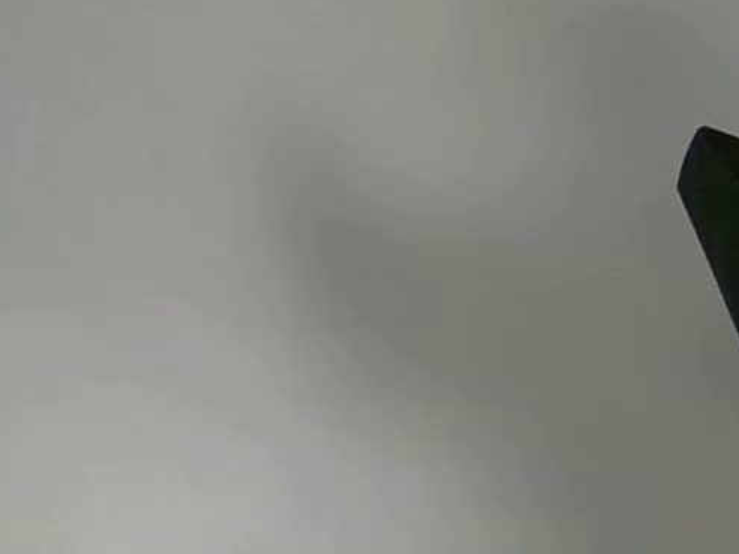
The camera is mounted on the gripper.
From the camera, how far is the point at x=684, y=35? 0.278 metres
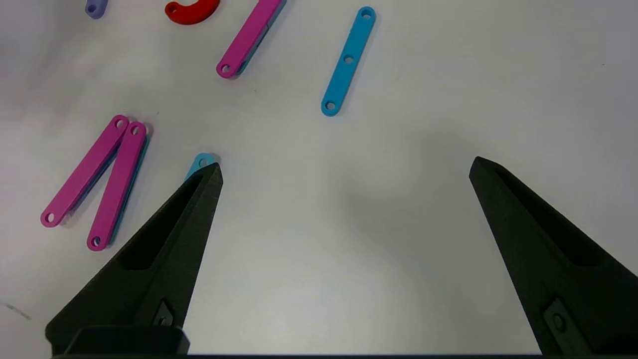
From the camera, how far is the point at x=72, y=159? 0.334 metres
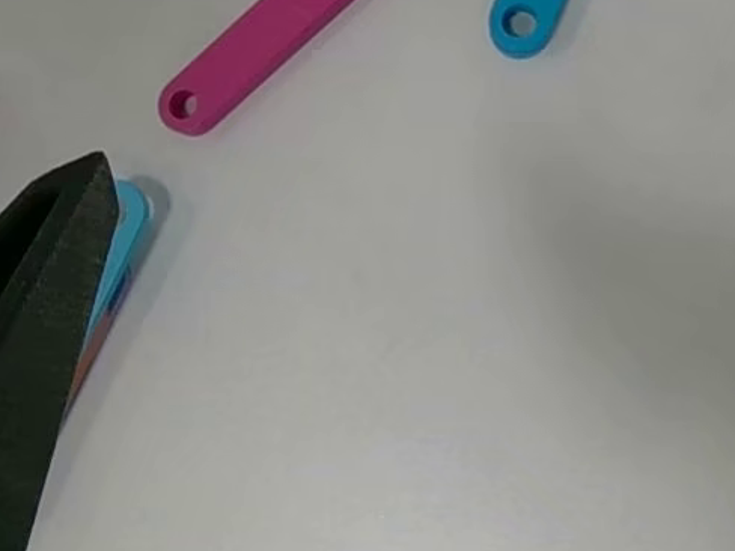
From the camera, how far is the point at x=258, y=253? 0.291 metres
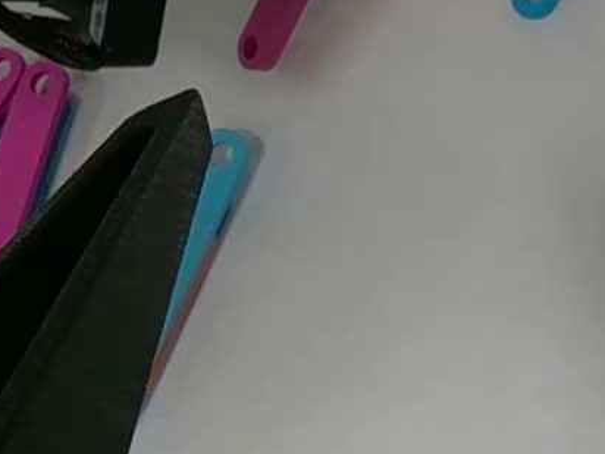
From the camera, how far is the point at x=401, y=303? 0.340 metres
